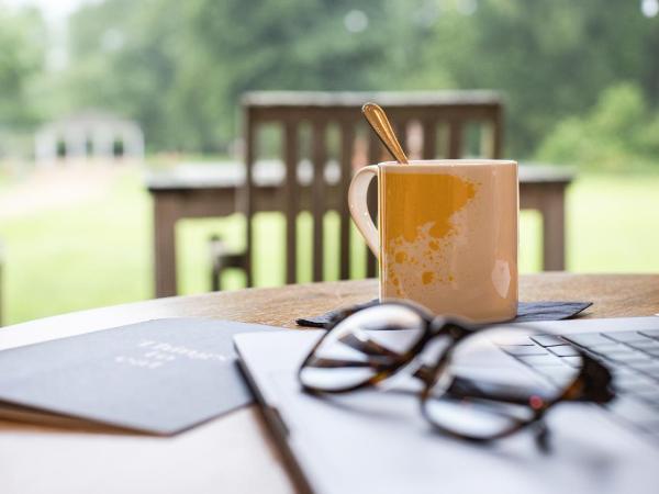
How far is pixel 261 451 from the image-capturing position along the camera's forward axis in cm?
35

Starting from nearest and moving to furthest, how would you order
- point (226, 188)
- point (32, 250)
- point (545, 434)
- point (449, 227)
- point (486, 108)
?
point (545, 434) → point (449, 227) → point (486, 108) → point (226, 188) → point (32, 250)

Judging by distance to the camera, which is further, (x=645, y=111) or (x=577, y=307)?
(x=645, y=111)

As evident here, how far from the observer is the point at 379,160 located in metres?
1.38

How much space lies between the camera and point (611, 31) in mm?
7914

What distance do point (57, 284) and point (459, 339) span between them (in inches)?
183

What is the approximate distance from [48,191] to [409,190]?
7158 millimetres

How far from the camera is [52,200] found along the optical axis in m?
7.11

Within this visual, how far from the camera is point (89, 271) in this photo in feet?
16.7

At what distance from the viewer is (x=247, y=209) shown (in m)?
1.47

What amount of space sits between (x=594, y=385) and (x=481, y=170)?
0.70 feet

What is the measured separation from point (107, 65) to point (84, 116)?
526 mm

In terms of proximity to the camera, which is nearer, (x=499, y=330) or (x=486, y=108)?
(x=499, y=330)

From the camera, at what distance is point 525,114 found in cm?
805

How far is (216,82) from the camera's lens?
8672mm

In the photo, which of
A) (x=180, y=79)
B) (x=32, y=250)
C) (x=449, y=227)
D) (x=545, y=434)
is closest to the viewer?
(x=545, y=434)

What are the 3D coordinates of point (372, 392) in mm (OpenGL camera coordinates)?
(20, -69, -376)

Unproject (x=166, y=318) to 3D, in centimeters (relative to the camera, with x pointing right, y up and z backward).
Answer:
(-12, -5, -58)

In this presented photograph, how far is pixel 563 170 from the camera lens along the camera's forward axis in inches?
81.1

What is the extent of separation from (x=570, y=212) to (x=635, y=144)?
1444 mm

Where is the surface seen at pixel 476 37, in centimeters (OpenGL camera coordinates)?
(150, 214, -820)

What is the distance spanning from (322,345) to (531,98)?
8112mm

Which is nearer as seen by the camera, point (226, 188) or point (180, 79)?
point (226, 188)
